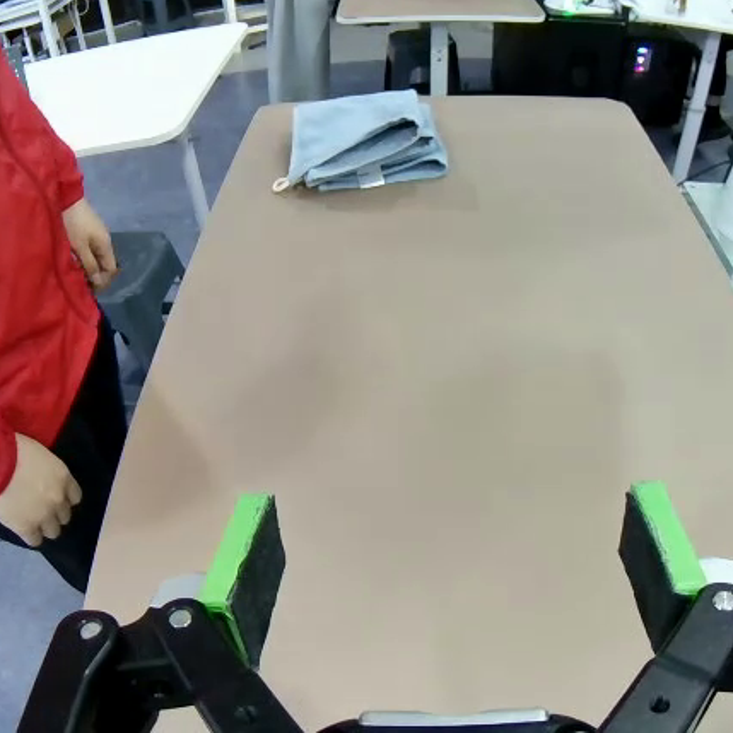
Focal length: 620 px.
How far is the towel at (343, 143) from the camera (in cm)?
83.0
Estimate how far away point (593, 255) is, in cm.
66.3
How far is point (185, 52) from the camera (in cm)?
116.6
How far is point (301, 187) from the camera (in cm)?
76.1
